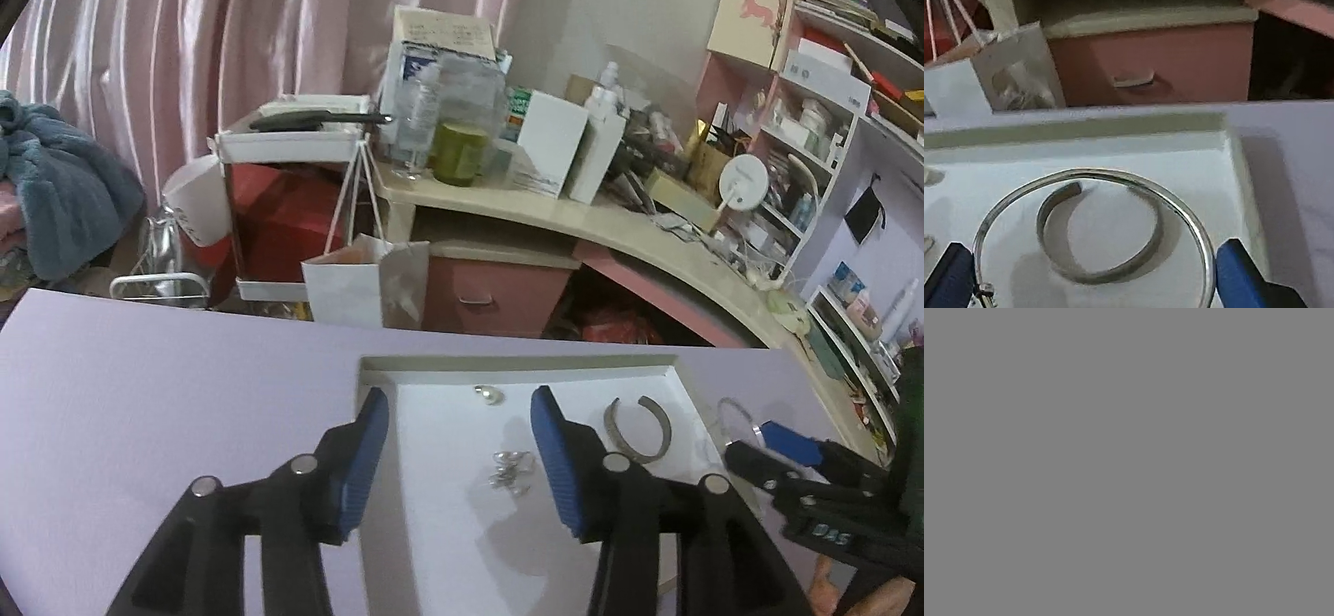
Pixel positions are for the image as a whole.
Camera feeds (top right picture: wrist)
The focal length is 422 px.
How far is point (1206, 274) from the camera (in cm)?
18.1
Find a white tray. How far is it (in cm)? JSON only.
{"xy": [1247, 189], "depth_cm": 20.1}
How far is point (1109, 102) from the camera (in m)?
0.695
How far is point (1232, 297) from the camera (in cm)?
9.6
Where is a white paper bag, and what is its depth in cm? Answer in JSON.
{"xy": [995, 69], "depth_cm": 56.0}
